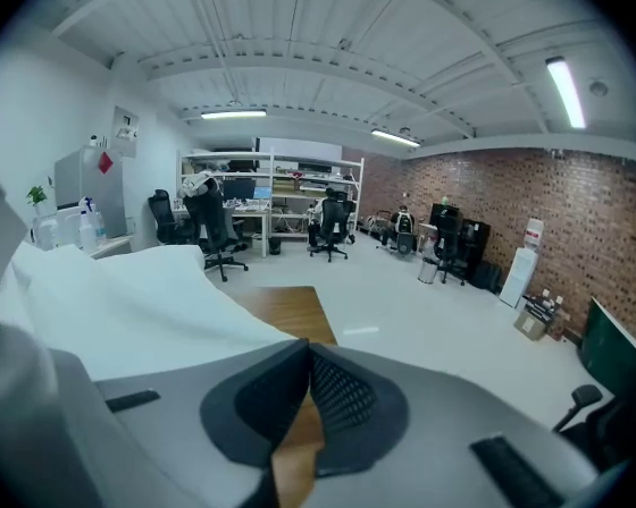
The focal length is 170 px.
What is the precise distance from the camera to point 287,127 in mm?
3398

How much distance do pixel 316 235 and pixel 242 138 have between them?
10.730 ft

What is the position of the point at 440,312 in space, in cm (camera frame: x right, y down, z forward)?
(140.8, 65.8, 167.1)

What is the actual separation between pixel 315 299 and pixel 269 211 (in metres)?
2.922

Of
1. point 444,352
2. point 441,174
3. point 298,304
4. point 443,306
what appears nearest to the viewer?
point 298,304

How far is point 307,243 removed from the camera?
3.687m

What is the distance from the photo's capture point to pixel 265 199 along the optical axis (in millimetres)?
2771

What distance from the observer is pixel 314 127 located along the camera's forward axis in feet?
11.495

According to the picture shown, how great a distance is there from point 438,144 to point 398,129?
102.3 cm

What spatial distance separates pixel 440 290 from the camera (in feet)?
7.050

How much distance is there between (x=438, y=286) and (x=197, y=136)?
576.2 centimetres

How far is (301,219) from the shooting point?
3896 millimetres

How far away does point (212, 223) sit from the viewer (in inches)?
66.23

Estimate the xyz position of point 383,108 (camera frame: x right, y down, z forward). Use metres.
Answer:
(1.256, -2.749, 2.559)

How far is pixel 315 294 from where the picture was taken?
484mm

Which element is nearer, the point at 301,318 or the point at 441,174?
the point at 301,318

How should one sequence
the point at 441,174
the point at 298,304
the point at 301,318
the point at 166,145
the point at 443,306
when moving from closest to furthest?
the point at 301,318 < the point at 298,304 < the point at 443,306 < the point at 166,145 < the point at 441,174

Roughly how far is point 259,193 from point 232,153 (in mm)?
1210

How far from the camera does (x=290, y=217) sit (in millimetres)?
3543

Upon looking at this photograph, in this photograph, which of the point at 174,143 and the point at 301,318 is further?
the point at 174,143

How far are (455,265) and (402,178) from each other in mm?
3064

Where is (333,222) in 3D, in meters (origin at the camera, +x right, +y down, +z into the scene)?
(0.244, -0.495, 2.668)
